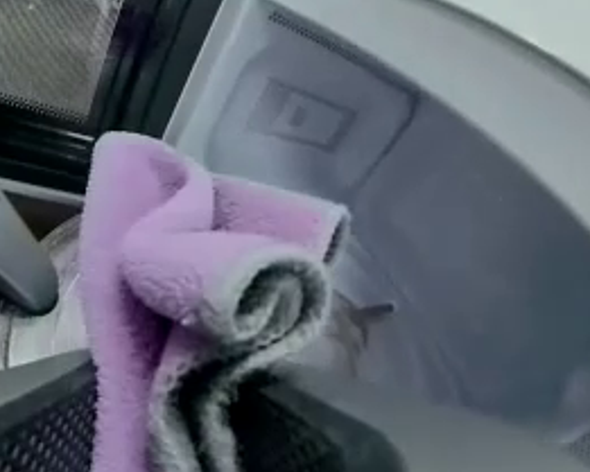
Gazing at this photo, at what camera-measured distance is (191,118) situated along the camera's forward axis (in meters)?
0.246

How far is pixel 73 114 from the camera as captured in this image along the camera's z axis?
0.704 feet

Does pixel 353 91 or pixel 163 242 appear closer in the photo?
pixel 163 242

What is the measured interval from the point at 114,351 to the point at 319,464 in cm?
5.8

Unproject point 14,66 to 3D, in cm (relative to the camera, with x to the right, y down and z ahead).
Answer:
(-19.3, -12.0, 16.8)

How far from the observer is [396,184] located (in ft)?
1.394

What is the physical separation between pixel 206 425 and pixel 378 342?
0.812 ft

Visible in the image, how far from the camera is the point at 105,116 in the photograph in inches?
8.90

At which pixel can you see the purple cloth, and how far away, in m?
(172, 287), 0.073 m

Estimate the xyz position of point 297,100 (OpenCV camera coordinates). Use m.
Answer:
(0.007, -0.129, 0.322)

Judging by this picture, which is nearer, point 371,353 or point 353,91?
point 371,353

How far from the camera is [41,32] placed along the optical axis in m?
0.164

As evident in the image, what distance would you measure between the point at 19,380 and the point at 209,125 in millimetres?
231

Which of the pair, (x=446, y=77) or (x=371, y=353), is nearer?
(x=446, y=77)

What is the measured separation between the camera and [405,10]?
12.5 cm

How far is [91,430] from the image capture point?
0.275 feet

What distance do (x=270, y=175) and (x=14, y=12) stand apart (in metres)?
0.281

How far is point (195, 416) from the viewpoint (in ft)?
0.291
